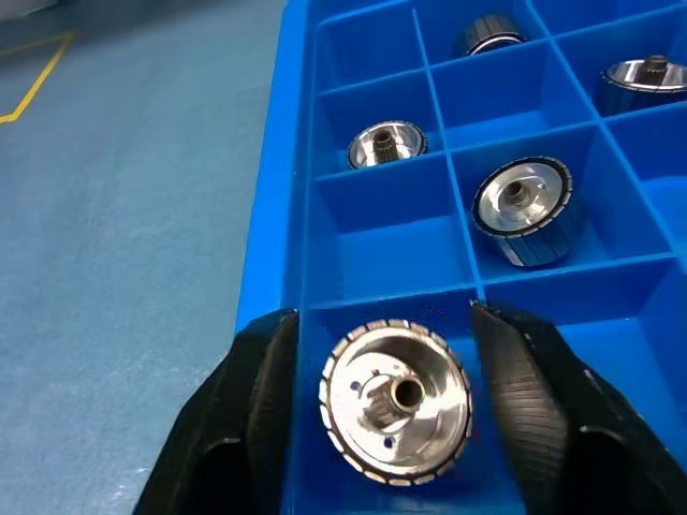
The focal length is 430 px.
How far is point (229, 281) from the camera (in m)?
0.191
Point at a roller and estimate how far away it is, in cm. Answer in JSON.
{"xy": [395, 399], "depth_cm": 10.5}
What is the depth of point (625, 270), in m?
0.118
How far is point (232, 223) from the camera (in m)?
0.210
